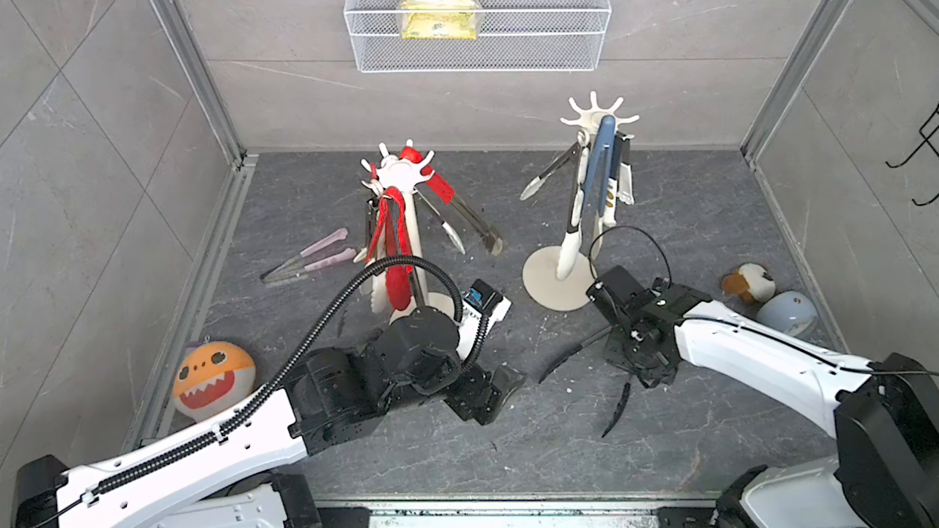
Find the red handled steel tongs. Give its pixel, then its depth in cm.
(447, 195), 75.0 cm
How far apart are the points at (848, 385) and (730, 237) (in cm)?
65.6
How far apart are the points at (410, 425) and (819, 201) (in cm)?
90.9
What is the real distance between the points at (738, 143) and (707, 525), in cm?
84.0
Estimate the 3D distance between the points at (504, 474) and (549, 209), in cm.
51.8
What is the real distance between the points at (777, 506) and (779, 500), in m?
0.013
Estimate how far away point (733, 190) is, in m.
1.164
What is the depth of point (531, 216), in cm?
111.7
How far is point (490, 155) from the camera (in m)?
1.234
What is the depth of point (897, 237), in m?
0.873
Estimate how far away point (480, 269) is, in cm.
103.5
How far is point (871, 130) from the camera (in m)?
0.932
